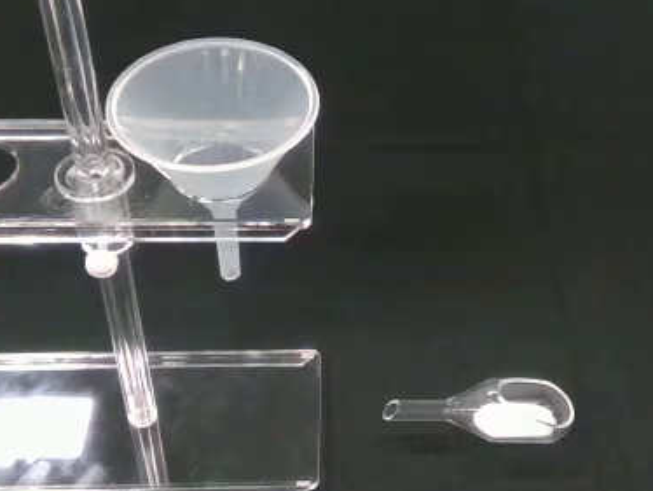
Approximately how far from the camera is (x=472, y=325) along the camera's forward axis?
0.665m

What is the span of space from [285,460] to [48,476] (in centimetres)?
12.7

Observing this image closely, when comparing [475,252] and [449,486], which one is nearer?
[449,486]

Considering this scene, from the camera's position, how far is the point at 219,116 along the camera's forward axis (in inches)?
19.72

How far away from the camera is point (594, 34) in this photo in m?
0.909

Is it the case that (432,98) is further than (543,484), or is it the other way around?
(432,98)

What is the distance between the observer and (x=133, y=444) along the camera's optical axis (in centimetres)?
60.4

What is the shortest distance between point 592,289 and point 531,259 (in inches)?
1.77

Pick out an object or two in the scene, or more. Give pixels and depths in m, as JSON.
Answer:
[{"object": "funnel", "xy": [217, 119], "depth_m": 0.502}]

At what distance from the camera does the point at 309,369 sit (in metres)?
0.641

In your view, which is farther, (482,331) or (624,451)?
(482,331)

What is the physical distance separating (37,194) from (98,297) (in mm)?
221

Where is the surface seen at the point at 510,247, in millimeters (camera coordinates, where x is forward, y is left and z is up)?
(715, -124, -1)

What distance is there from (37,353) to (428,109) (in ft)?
1.158

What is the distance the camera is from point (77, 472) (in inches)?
23.31

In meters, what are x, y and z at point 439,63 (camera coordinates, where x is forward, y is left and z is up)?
(0.877, -0.094, 0.151)

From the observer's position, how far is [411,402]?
61.2 cm

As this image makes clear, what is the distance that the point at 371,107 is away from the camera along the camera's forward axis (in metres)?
0.833
